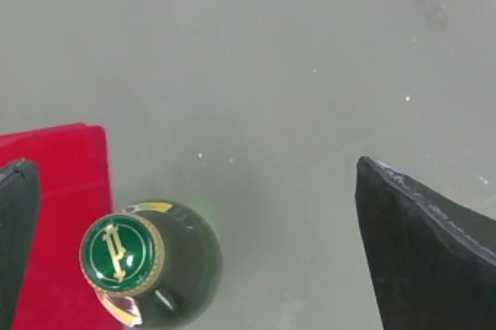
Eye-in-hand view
From the hand's current position, the green bottle seen at (150, 263) is to the left.
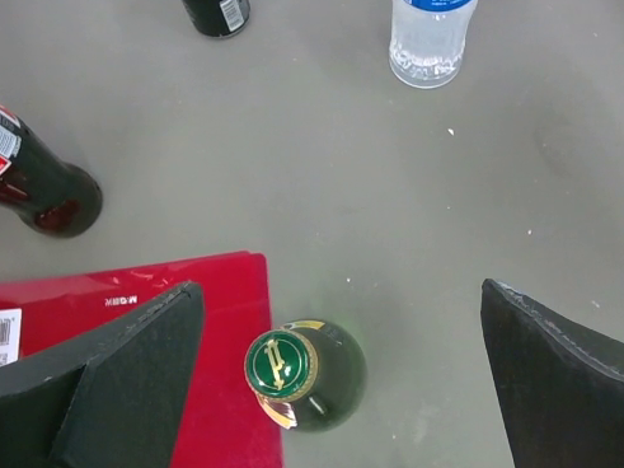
From the hand's current position, the red folder is to the left.
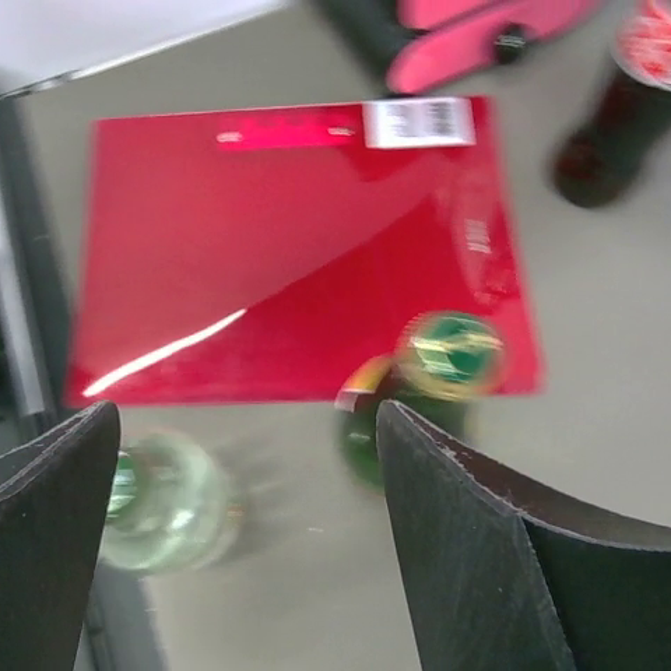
From the hand's current position, the dark green-capped bottle is to the right.
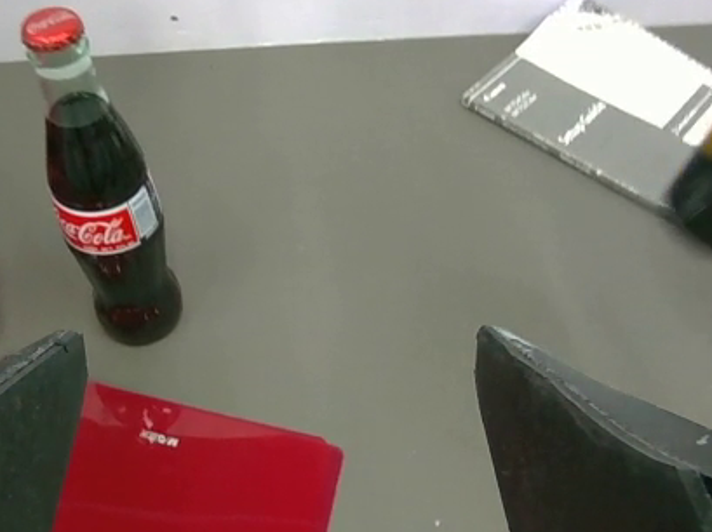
From the hand's current position, the cola bottle seen at (105, 211) is to the left.
